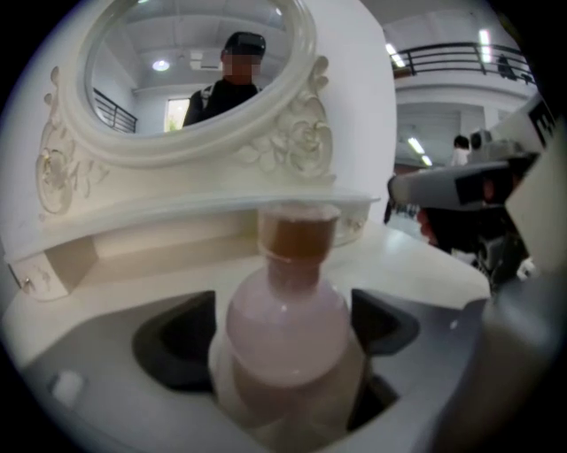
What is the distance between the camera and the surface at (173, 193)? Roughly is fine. 18 cm
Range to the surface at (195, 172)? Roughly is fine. 18 cm
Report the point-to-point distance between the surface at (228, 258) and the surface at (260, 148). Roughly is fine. 19 cm
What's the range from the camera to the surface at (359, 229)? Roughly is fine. 23 cm
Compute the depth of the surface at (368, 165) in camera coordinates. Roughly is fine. 42 cm
